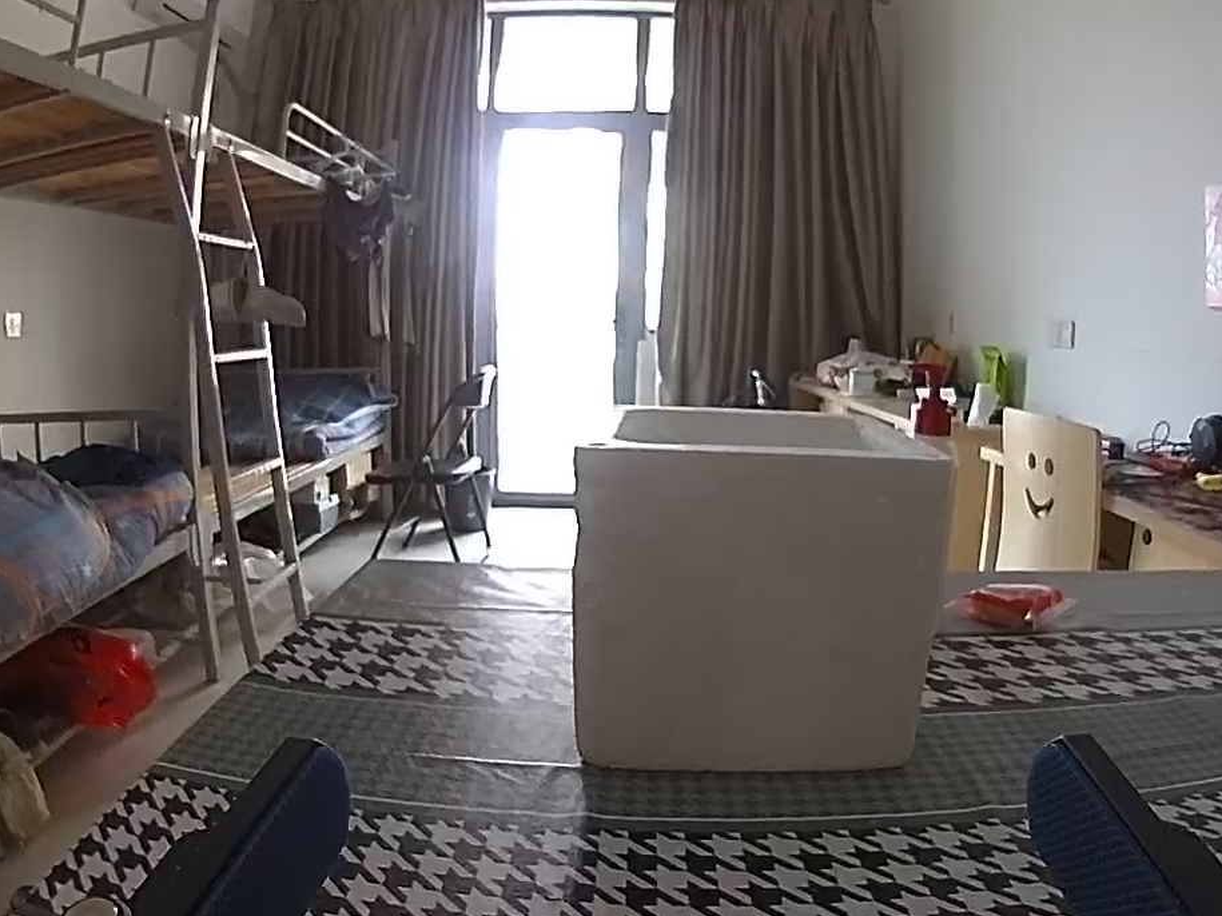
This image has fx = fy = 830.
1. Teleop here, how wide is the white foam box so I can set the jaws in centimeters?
17.1 centimeters
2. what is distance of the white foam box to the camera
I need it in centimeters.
36.7 centimeters
